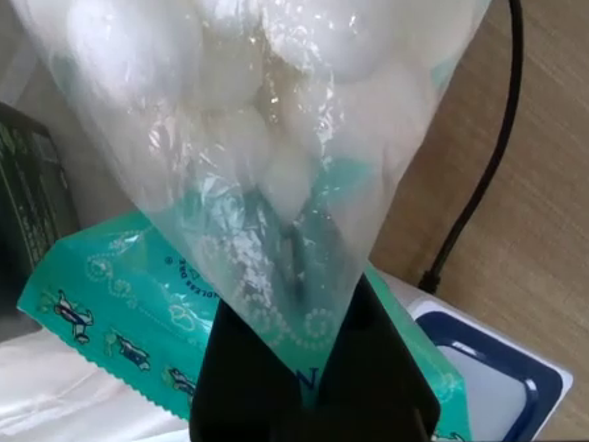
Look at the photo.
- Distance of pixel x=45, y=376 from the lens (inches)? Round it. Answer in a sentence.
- Along the camera's viewing axis, pixel x=45, y=376 is 6 inches out.
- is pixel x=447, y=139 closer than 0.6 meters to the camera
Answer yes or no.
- Yes
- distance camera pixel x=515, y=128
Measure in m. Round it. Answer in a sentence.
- From the viewpoint of this photo, pixel x=515, y=128 is 0.30 meters away.
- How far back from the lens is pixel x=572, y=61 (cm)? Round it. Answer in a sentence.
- The camera sees pixel x=572, y=61 at a depth of 31 centimeters.
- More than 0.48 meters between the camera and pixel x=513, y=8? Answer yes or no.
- No
